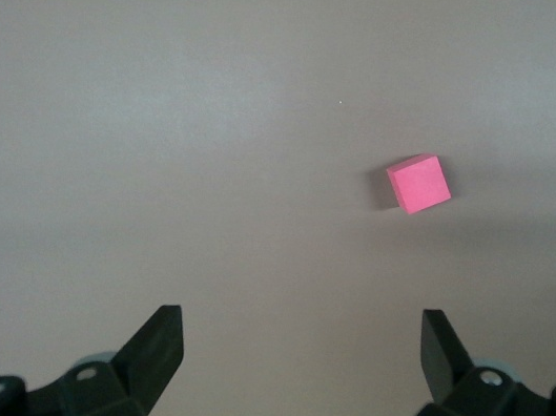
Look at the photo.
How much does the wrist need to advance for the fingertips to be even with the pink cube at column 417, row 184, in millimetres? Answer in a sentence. Depth-wise, along the approach, the pink cube at column 417, row 184 lies in front of the fingers by 364mm.
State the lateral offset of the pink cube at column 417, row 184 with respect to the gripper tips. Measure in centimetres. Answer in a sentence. The left/right gap between the gripper fingers and the pink cube at column 417, row 184 measures 12.5cm right.
